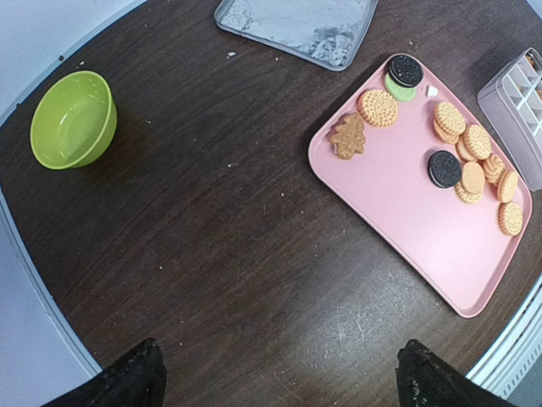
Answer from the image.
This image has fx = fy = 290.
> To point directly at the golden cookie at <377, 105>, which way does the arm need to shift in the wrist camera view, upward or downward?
up
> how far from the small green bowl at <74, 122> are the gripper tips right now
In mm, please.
344 mm
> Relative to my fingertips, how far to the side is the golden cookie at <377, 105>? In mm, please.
right by 110 mm
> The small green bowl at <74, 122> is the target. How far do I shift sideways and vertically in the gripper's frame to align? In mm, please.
left by 249 mm; up by 73 mm
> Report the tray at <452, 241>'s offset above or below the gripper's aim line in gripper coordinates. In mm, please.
down by 71 mm
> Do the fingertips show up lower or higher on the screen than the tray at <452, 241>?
lower
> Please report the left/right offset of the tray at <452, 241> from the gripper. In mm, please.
right by 211 mm
